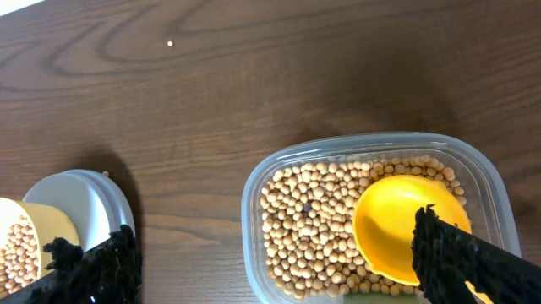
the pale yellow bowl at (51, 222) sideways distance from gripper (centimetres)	left: 19.6
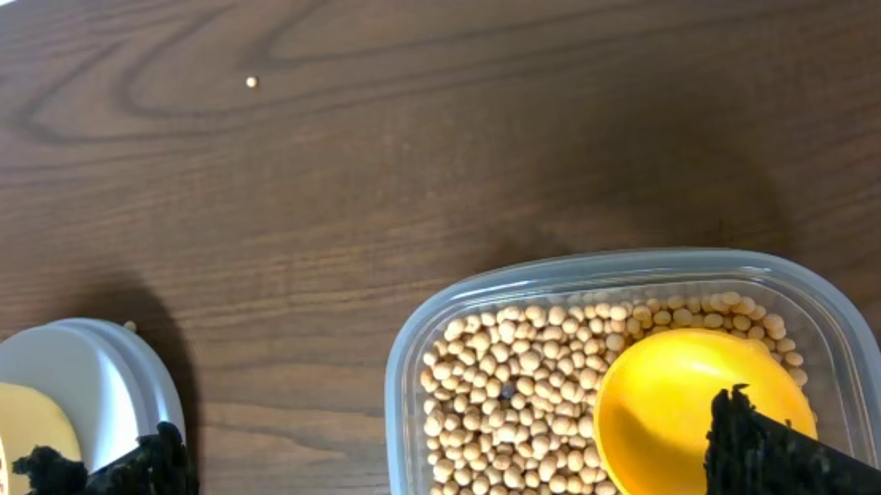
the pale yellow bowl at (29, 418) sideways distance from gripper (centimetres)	left: 19.6
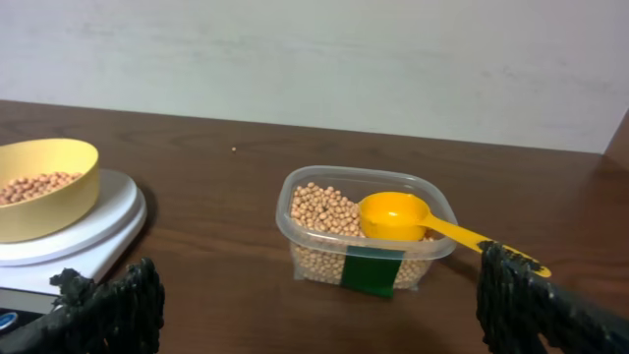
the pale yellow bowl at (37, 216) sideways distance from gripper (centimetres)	left: 21.9
